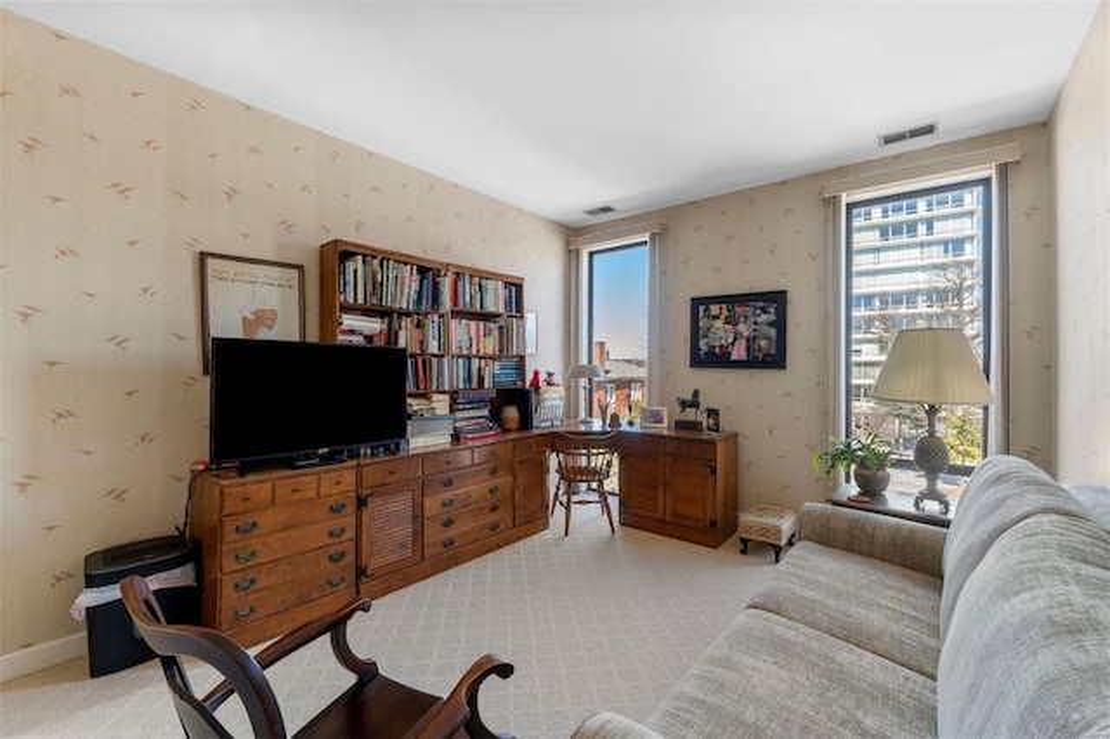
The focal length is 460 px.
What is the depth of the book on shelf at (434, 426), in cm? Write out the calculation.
Edge pixels: (408, 426), (453, 425)
True size: about 30.1 cm
Size in the image = sqrt((453 - 408)^2 + (426 - 425)^2) = 45 px
Depth = focal length * true size / size in the image = 460 * 30.1 / 45 = 307.7 cm
